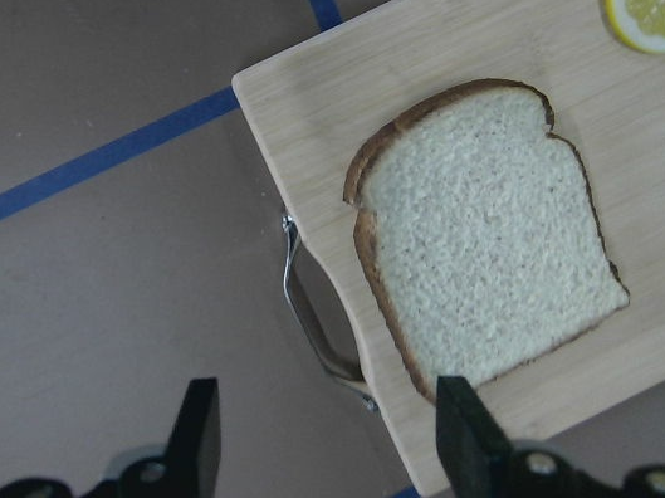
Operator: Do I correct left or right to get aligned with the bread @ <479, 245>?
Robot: Right.
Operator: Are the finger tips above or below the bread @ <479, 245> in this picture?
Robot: Below.
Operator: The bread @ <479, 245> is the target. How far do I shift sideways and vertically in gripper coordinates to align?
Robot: Right 76 mm, up 24 mm.
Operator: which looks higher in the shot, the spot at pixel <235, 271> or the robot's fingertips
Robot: The spot at pixel <235, 271>.
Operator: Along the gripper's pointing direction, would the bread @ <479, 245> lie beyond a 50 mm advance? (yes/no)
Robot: Yes.
